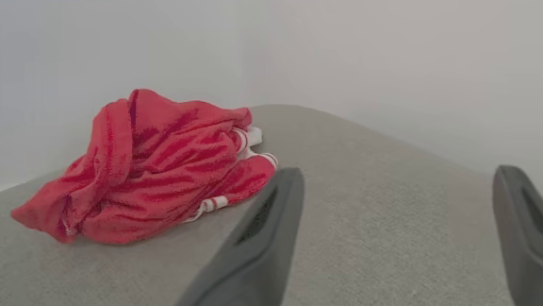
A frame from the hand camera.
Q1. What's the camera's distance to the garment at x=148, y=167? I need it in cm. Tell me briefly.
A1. The garment at x=148, y=167 appears at a camera distance of 40.8 cm.

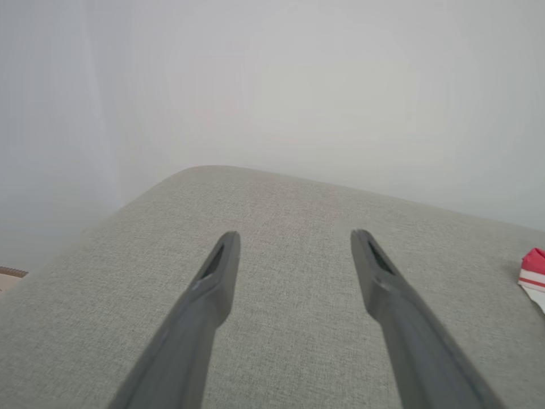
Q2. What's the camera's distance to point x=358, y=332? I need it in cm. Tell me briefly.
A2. Point x=358, y=332 appears at a camera distance of 22.9 cm.

